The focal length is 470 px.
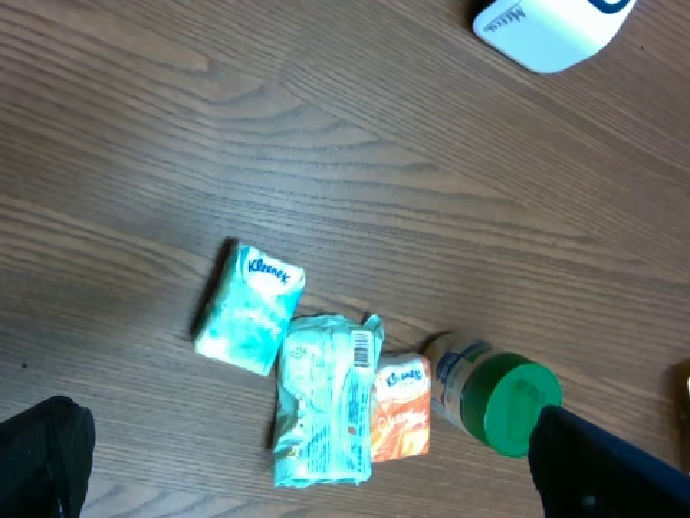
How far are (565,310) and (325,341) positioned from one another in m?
0.247

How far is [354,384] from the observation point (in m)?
0.328

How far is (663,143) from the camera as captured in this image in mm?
471

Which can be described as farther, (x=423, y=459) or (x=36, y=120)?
(x=423, y=459)

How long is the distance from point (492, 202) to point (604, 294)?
16.2 cm

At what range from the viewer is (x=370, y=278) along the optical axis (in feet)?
1.173

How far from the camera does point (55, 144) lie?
10.30 inches

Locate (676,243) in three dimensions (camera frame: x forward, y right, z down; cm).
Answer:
(49.5, 33.2, -1.5)

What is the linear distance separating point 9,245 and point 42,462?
9.20 inches

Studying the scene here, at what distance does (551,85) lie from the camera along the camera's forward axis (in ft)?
1.339

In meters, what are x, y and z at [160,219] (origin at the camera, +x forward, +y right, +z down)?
(0.291, -0.119, -0.025)

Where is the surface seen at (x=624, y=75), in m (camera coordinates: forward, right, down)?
(0.442, 0.252, -0.166)

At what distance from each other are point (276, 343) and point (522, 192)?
248 millimetres

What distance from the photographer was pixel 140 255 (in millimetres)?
288

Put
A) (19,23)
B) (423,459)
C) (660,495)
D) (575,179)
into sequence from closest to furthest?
(660,495) → (19,23) → (423,459) → (575,179)

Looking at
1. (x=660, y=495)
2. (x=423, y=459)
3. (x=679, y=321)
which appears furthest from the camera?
(x=679, y=321)

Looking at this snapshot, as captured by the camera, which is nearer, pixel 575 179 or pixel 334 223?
pixel 334 223

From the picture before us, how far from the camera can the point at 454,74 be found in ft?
1.208

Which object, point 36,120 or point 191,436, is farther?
point 191,436

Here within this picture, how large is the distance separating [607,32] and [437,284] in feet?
0.705

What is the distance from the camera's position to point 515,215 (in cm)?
40.7

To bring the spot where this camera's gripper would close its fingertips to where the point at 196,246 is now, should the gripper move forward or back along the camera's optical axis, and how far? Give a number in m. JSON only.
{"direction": "forward", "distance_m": 0.207}

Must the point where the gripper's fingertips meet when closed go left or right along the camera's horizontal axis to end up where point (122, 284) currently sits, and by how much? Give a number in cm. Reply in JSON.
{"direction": "left", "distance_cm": 13.2}

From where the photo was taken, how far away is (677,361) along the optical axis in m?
0.517

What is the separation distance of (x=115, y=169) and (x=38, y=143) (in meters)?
0.044

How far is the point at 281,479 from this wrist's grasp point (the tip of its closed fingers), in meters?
0.251

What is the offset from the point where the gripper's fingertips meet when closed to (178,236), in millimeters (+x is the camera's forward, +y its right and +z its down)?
(202, -100, -48)
